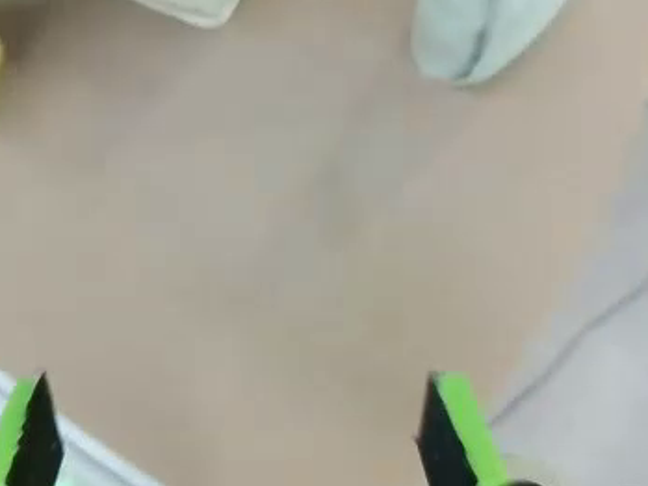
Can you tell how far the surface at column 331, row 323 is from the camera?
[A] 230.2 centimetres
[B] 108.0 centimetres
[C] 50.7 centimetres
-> [C]
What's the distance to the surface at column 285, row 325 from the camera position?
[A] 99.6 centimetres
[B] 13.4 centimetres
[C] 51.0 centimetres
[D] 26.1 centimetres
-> [C]
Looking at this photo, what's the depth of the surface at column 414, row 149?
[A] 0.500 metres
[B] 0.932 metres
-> [A]
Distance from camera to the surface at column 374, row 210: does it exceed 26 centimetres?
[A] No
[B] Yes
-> [B]
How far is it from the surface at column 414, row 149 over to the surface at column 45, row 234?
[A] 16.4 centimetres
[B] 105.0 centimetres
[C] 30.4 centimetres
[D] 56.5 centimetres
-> [C]
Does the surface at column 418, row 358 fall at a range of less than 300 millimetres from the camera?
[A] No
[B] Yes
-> [A]
